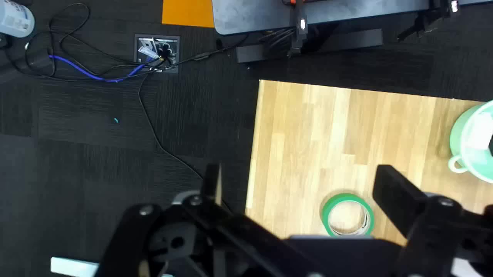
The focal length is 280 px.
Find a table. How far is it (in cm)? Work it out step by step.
Location: (308, 127)
Edge pixels: (251, 156), (477, 178)
Size in pixels = sqrt((477 - 251)^2 + (178 - 156)^2) = 227 px
Real size ≈ 45.7 cm
Depth = focal length * real size / size in pixels = 280 * 45.7 / 227 = 56.4 cm
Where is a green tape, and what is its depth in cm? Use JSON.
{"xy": [327, 213], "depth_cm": 57.6}
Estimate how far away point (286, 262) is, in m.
0.07
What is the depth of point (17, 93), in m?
1.45
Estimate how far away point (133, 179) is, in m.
1.44
